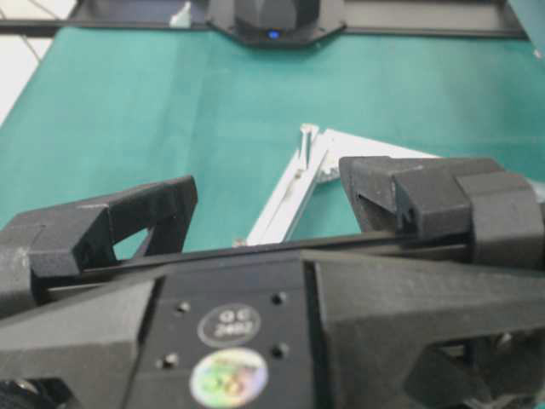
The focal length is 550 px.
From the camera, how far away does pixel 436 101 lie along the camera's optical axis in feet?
1.867

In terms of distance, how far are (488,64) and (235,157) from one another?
0.324m

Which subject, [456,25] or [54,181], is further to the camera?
[456,25]

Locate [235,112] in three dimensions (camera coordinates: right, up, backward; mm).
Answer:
(-33, 98, -549)

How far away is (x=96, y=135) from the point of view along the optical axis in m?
0.515

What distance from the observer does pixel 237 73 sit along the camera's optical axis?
0.594 meters

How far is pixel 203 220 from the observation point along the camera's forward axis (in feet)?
1.487

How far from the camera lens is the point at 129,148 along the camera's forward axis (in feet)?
1.659

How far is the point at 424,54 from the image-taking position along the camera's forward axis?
63.0 centimetres

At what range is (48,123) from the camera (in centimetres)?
52.1

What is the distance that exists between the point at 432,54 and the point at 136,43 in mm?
334

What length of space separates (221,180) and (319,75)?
0.189 meters

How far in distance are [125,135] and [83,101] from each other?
6.8 cm

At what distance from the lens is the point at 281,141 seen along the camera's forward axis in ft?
1.721

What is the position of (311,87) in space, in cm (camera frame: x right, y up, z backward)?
(4.4, 13.1, -58.2)

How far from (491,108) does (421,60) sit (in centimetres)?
10.2

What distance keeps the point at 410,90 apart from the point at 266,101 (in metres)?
0.152

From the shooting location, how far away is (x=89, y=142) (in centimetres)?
50.7

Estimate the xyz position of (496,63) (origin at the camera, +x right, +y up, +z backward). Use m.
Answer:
(0.258, 0.168, -0.627)
